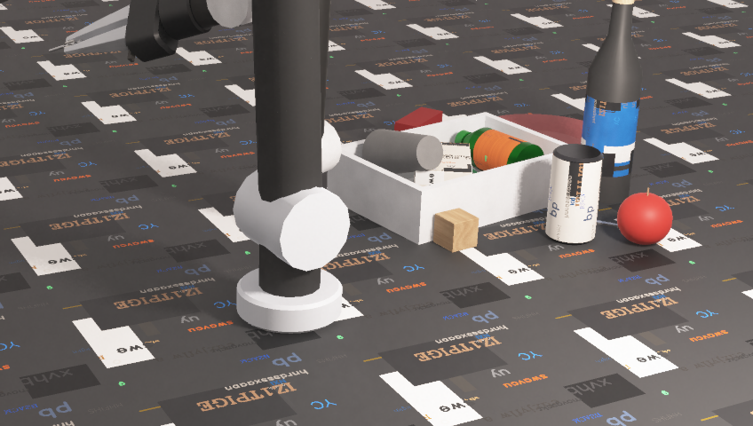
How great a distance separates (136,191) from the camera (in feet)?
6.49

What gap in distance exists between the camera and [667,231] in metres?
1.85

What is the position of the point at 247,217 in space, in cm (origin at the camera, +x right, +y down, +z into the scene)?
(-14.6, 0.6, 158.7)

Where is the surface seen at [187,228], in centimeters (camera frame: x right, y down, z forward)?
(-25.0, 2.1, 186.1)

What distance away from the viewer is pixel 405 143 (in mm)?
1896

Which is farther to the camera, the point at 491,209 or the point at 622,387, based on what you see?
the point at 491,209

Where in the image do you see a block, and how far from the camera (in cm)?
[455, 230], 181.2 cm

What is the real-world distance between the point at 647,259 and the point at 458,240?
0.25 meters

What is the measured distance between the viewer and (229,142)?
2.18m

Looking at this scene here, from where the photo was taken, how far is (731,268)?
1812 millimetres

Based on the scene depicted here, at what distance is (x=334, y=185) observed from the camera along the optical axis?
77.30 inches

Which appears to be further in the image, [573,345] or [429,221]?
[429,221]

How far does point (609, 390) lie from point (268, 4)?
545 millimetres

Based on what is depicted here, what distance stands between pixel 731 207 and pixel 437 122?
46.3cm

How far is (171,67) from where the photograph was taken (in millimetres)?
2544

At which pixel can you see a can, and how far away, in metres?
[574,193], 1.830 metres

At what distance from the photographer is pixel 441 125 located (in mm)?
2066

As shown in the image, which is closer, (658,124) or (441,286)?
(441,286)

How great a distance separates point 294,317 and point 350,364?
3.71 inches
